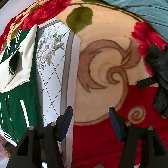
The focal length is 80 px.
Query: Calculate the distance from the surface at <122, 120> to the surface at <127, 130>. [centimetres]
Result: 1.6
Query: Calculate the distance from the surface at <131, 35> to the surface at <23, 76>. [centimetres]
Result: 37.8
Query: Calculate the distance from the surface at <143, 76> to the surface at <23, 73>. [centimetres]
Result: 38.1
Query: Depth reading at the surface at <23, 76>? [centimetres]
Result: 21.6
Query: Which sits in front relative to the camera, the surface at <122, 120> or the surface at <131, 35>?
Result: surface at <122, 120>
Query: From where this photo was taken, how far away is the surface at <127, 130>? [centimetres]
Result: 5.7
